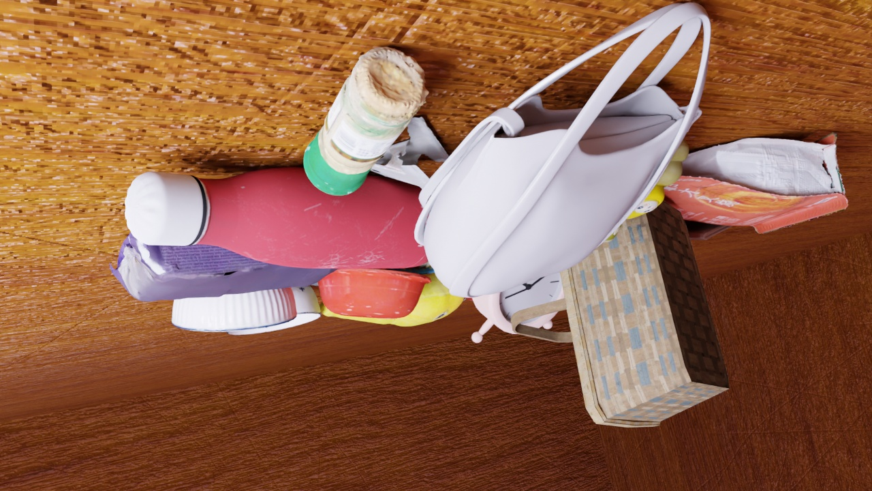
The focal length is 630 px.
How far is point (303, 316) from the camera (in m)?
0.73
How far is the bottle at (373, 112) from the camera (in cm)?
35.5
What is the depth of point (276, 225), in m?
0.41
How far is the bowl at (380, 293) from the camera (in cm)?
67.3
